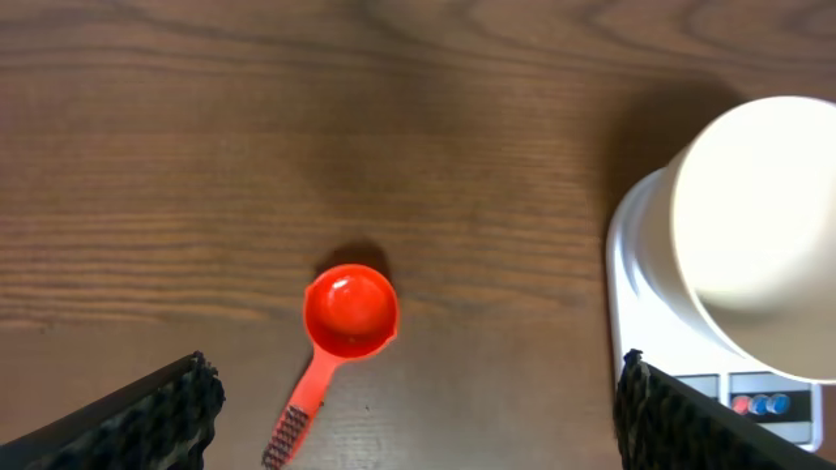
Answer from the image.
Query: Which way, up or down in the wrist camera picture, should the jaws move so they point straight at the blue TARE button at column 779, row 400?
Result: Down.
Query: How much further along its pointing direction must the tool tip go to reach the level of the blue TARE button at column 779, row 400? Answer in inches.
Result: Approx. 6.2 inches.
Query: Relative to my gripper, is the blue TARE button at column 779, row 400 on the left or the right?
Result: Right.
